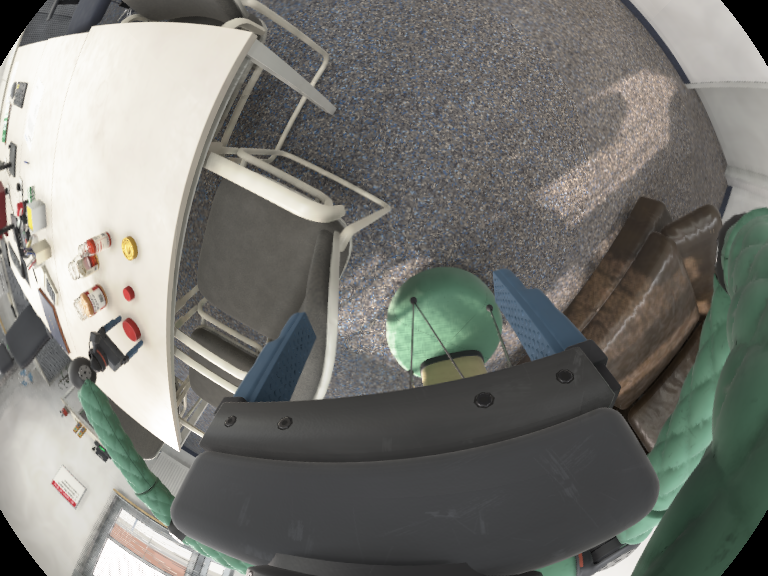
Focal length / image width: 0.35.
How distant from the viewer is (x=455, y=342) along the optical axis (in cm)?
109.1

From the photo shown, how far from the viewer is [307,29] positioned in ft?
2.407

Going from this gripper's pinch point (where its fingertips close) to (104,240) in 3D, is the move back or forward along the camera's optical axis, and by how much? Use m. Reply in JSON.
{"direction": "forward", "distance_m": 0.244}

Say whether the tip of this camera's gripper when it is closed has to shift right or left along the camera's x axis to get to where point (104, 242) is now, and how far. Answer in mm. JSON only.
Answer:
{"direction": "left", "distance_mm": 708}

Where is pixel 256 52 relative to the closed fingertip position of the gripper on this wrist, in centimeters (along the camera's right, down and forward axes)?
(-24.0, -43.9, 15.9)

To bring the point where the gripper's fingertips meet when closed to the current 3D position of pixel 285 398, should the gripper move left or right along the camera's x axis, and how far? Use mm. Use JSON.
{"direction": "left", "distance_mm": 55}

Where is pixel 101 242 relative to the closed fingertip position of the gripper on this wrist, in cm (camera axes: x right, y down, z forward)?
(-70.8, -12.4, 23.5)

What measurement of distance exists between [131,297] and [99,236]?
18.6 centimetres

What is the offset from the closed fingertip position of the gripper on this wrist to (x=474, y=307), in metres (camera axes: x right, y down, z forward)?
(0.350, 0.066, 0.865)

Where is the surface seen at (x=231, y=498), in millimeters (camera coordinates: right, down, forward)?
(-34, 47, 40)

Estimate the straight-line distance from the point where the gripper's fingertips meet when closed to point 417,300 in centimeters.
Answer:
88.8

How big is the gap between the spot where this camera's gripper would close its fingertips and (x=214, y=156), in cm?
52.6

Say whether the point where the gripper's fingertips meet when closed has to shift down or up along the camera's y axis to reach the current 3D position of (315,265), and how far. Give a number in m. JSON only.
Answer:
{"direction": "up", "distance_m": 0.046}

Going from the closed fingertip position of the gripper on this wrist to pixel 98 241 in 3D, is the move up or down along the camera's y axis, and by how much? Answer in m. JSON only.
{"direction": "up", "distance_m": 0.125}

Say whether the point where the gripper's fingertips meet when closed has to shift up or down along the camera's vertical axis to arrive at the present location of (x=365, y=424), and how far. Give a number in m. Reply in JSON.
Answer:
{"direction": "down", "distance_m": 0.021}

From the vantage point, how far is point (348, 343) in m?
1.389

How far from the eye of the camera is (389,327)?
1.120 metres

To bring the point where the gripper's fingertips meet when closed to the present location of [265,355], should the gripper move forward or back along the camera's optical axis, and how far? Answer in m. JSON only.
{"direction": "back", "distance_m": 0.033}

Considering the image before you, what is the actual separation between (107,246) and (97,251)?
0.036 metres
